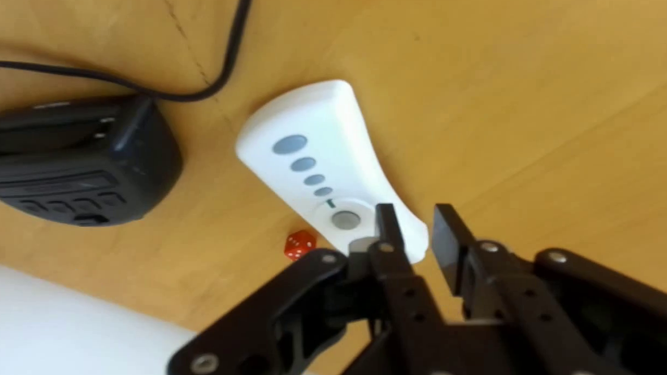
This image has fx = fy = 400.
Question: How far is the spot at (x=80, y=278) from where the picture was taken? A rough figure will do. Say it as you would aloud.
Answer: Thirteen inches.

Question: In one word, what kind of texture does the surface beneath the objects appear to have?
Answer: Wooden

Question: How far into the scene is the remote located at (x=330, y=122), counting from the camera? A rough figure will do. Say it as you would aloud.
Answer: Seven inches.

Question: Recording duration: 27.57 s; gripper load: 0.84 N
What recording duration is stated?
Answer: 27.57 s

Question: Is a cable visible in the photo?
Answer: Yes, it is.

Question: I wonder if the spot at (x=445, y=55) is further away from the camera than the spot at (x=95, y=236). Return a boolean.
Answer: False

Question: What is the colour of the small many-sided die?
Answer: Red

